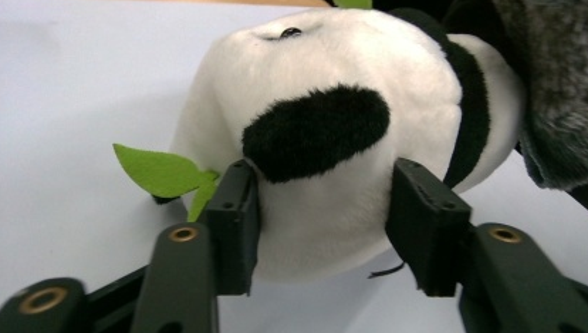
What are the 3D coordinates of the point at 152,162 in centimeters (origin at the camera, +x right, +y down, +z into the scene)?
(-5.4, -0.1, 11.7)

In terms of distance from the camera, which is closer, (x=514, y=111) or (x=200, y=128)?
(x=200, y=128)

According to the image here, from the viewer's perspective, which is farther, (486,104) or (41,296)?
(486,104)

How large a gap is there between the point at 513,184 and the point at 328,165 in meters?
0.377

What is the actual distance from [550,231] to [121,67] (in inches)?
18.01

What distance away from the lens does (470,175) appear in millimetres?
159

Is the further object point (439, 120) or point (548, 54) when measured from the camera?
point (548, 54)

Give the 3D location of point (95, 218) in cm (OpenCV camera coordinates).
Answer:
(-10.1, 2.6, 15.7)

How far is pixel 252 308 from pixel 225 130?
0.105m

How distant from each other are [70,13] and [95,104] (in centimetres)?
10.1

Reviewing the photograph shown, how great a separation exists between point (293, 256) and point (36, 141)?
16.1 centimetres

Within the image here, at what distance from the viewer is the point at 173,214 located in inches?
6.92

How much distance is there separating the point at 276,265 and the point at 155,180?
5.6 cm

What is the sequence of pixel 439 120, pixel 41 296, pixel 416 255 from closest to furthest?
pixel 41 296
pixel 416 255
pixel 439 120

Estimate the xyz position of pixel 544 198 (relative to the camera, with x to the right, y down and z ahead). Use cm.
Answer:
(32.2, 4.1, 38.9)

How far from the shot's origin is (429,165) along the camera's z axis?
0.109 metres

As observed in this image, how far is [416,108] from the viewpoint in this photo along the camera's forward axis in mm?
116

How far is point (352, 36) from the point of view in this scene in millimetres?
112

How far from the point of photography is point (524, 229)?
32.2cm

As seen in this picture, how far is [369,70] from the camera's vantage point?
4.28 inches

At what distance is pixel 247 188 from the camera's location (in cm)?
8.4

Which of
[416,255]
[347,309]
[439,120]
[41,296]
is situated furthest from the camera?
[347,309]

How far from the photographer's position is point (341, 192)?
101 millimetres
